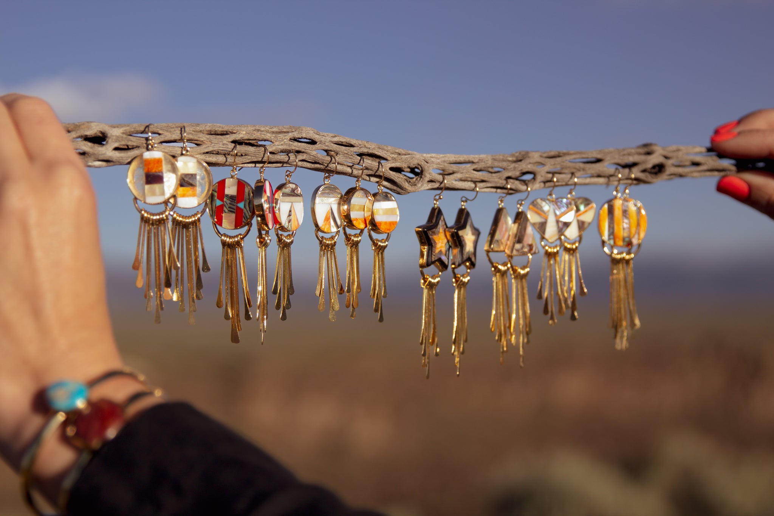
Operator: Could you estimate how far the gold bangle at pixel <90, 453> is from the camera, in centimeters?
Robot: The camera is 28.1 cm from the gold bangle at pixel <90, 453>.
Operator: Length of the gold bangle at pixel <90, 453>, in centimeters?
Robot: My estimate is 5.9 cm.
